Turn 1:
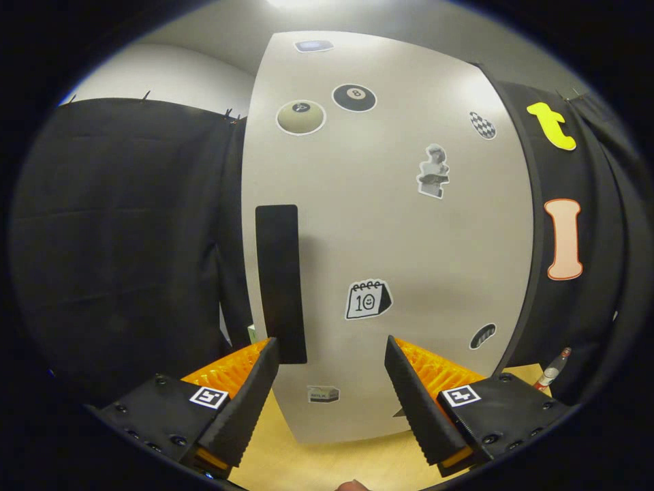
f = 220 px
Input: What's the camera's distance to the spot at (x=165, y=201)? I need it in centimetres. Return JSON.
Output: {"estimate_cm": 78.0}
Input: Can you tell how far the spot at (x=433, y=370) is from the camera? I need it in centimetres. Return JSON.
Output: {"estimate_cm": 9.4}
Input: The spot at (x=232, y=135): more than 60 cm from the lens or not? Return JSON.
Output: {"estimate": true}
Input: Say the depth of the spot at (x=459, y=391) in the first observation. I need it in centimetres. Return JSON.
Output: {"estimate_cm": 6.3}
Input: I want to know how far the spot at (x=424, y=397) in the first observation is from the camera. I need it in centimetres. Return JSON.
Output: {"estimate_cm": 7.1}
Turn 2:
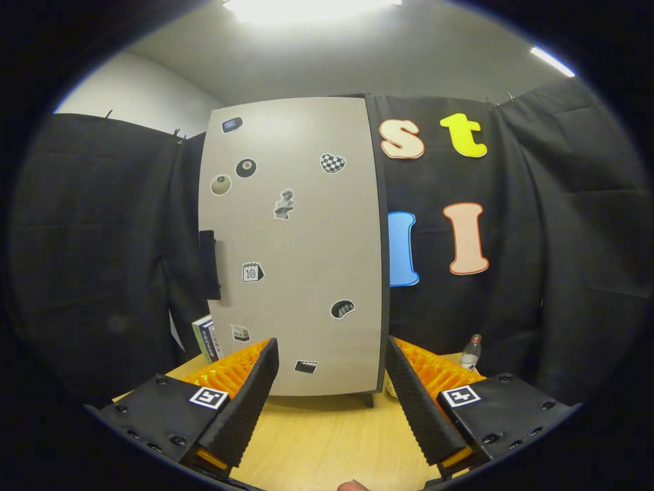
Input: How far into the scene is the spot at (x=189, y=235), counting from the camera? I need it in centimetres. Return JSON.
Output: {"estimate_cm": 99.9}
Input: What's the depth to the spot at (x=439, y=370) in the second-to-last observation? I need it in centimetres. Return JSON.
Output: {"estimate_cm": 9.3}
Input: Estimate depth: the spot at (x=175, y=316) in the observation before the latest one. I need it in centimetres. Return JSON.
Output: {"estimate_cm": 74.9}
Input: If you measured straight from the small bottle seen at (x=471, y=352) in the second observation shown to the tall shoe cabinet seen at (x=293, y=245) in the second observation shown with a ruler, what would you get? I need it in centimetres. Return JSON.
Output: {"estimate_cm": 62.4}
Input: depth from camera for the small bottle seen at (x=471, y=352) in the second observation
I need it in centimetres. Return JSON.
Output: {"estimate_cm": 49.4}
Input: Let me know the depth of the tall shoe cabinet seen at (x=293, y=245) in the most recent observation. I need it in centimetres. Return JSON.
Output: {"estimate_cm": 38.0}
